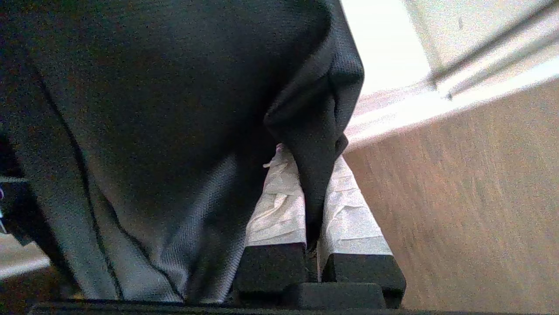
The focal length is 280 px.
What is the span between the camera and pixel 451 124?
75.2cm

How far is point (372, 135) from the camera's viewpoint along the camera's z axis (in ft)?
2.166
